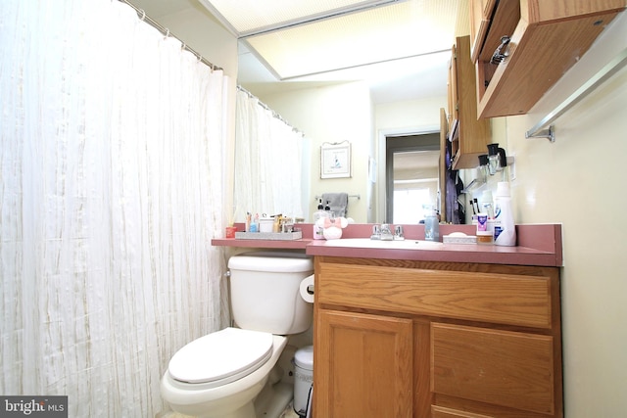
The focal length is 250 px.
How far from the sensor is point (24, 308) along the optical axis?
2.62 ft

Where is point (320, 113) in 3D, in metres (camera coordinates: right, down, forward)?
(0.05, -0.61, 1.60)

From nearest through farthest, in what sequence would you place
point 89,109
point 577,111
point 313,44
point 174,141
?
1. point 577,111
2. point 89,109
3. point 174,141
4. point 313,44

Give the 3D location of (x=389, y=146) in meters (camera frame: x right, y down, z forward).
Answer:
(0.44, -0.36, 1.44)

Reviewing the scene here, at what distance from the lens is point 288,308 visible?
4.08 ft

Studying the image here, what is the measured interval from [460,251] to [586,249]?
26 centimetres

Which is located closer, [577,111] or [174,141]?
[577,111]

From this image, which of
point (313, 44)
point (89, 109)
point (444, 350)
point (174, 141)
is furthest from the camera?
point (313, 44)

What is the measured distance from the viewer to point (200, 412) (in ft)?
2.92

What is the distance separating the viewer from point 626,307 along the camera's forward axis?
478 millimetres

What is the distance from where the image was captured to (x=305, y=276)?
125 cm

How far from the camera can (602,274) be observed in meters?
0.54

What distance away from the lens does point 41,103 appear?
838 millimetres

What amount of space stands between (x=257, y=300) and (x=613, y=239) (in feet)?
4.11

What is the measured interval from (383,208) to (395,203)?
0.22 feet

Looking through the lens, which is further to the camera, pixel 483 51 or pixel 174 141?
pixel 174 141

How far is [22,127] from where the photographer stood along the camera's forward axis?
2.63 ft

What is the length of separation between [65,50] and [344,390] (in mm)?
1554

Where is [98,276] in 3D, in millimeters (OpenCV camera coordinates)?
(-833, 262, 973)

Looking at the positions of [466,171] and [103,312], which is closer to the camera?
[103,312]

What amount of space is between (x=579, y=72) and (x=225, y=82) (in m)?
1.63

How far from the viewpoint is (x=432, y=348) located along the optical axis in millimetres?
788

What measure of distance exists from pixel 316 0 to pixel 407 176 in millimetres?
1104
